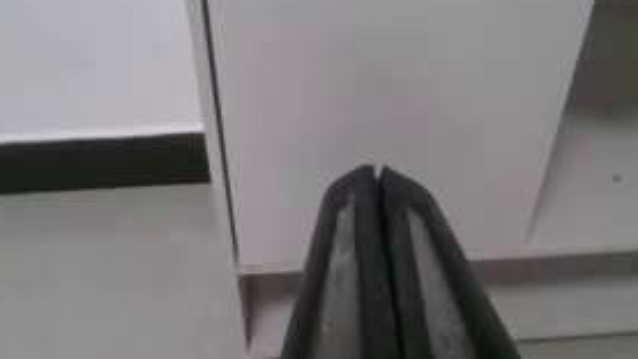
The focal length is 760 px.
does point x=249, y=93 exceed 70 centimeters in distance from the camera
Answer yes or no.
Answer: no
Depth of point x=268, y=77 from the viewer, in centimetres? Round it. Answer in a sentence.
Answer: The distance from the camera to point x=268, y=77 is 43 centimeters.
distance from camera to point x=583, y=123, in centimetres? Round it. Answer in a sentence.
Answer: In camera coordinates, point x=583, y=123 has a depth of 64 centimeters.
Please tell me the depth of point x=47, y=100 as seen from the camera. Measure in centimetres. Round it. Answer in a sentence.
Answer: Point x=47, y=100 lies at roughly 69 centimeters from the camera.
